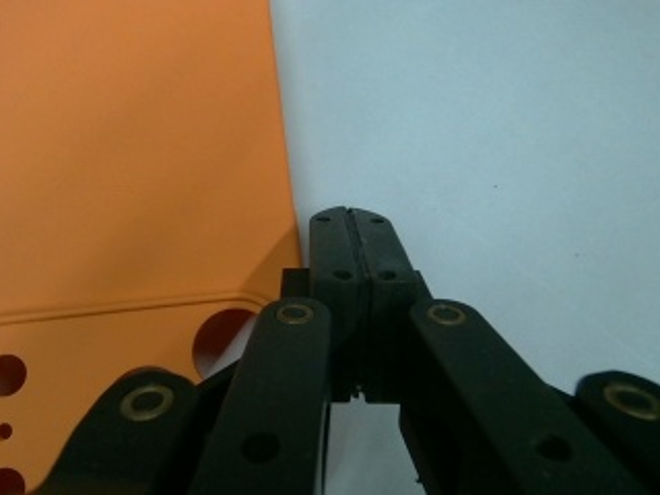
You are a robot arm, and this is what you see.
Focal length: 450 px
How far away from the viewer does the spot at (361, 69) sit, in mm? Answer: 127 mm.
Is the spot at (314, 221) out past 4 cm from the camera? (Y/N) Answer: Y.
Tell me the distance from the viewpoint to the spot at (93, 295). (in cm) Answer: 8.8 cm.
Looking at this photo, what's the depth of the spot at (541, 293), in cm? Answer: 12.0 cm.
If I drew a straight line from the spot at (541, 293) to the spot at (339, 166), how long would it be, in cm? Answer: 6.4 cm.
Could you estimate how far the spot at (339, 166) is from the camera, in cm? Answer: 11.8 cm.
